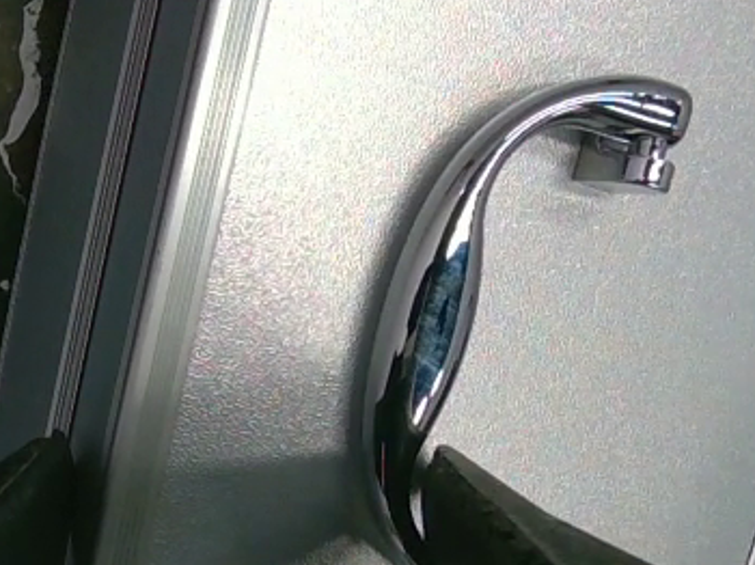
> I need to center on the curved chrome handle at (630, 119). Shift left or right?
right
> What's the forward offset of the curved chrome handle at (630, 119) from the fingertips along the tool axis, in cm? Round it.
about 4 cm
